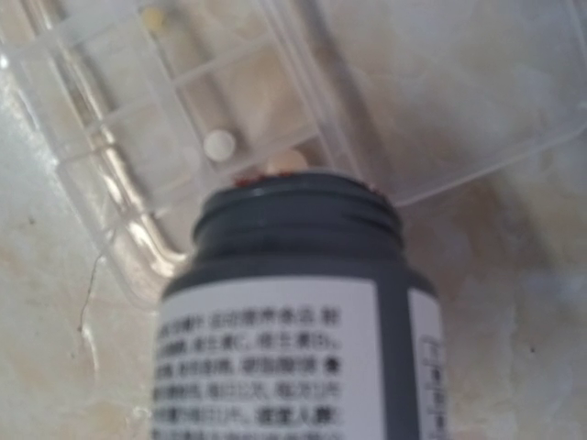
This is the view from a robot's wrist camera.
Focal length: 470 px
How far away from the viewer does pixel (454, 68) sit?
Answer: About 121 millimeters.
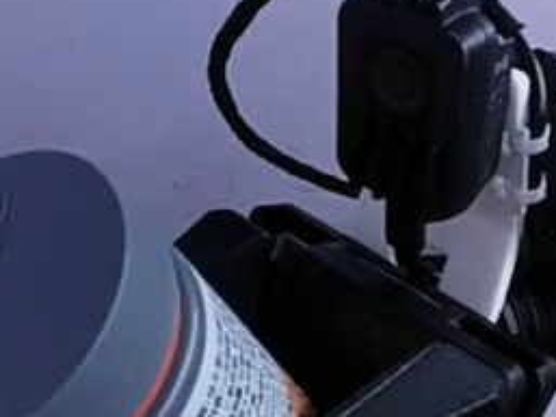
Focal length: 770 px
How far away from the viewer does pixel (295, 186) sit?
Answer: About 674 millimeters.
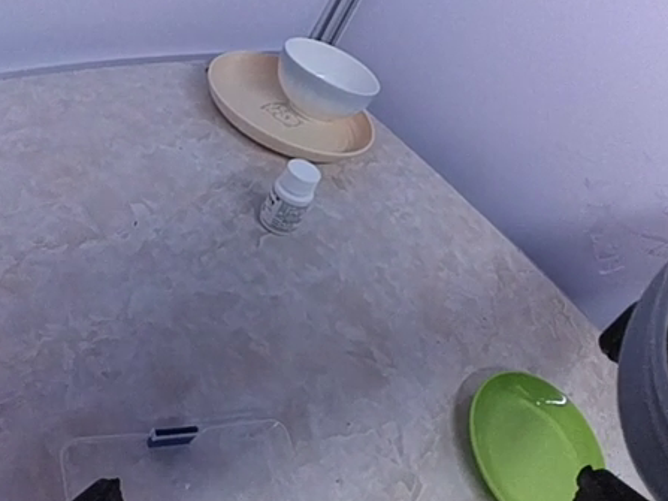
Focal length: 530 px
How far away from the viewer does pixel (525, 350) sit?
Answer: About 487 millimeters.
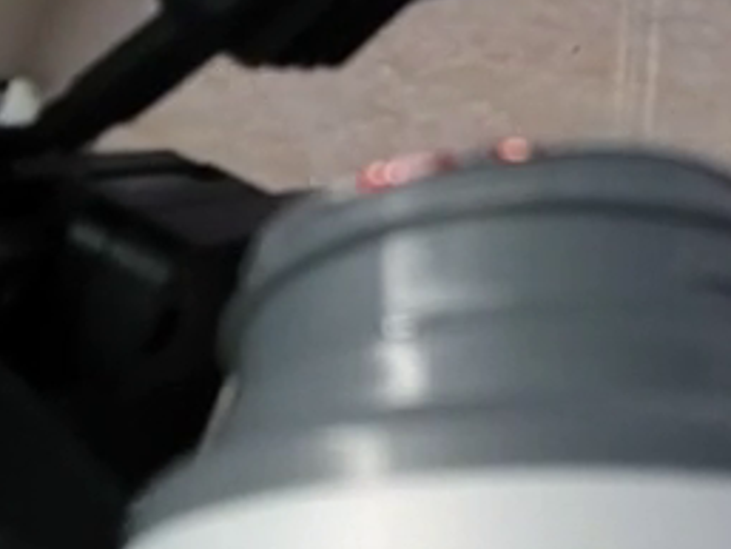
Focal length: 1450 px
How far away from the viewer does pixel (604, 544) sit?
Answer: About 60 millimeters.
